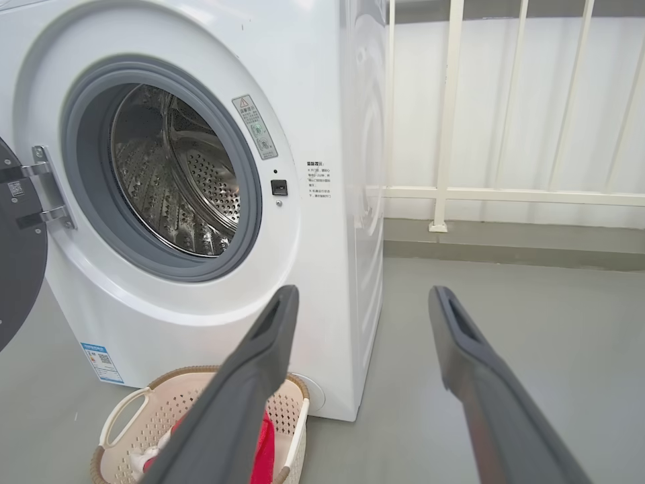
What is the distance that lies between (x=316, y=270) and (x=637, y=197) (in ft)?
3.959

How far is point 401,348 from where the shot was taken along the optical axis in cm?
75.4

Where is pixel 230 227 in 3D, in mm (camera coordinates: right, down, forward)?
(-222, -35, 822)

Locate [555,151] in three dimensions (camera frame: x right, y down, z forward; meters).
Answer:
(0.794, -0.310, 1.051)

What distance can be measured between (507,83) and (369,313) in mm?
901

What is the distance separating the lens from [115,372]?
27.70 inches

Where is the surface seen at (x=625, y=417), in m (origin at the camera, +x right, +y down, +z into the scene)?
(0.540, 0.316, 0.528)

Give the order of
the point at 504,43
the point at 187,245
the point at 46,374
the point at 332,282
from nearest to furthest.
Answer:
the point at 332,282
the point at 187,245
the point at 46,374
the point at 504,43

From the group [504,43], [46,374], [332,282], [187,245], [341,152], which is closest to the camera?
[341,152]

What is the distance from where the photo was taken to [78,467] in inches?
22.85

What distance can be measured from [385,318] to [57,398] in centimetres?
75.9

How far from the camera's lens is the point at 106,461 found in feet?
1.527

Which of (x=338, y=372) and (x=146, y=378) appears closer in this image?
(x=338, y=372)

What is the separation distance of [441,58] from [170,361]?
111.2 cm

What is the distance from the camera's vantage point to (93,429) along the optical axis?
65.2 cm

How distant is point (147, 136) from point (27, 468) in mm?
636

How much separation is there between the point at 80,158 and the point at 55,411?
0.545m

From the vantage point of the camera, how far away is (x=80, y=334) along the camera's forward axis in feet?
2.222

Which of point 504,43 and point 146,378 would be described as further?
point 504,43

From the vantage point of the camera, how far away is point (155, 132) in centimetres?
69.7

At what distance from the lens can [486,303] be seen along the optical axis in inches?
34.82

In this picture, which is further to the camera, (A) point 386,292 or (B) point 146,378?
(A) point 386,292

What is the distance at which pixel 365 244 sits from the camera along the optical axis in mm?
547
